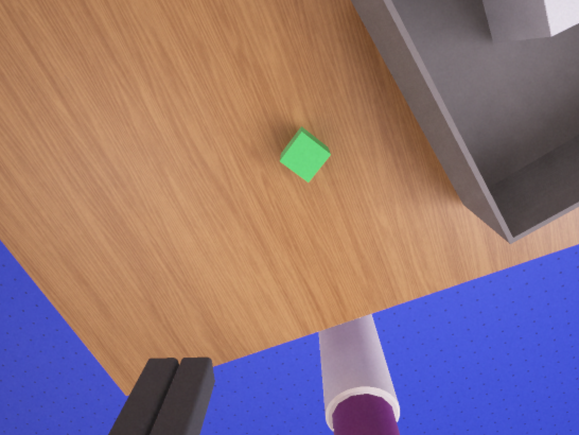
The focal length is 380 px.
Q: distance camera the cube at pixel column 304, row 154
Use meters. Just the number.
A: 0.317
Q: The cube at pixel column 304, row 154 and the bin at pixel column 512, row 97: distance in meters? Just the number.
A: 0.187
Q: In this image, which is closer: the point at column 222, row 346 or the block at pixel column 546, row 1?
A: block at pixel column 546, row 1
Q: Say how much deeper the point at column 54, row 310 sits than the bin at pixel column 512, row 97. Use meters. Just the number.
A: 1.006
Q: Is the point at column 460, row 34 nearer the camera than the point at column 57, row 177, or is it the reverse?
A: point at column 460, row 34
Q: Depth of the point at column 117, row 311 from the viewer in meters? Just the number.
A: 0.416
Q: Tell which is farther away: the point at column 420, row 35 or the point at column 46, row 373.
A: point at column 46, row 373
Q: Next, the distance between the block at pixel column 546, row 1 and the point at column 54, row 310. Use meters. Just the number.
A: 1.537
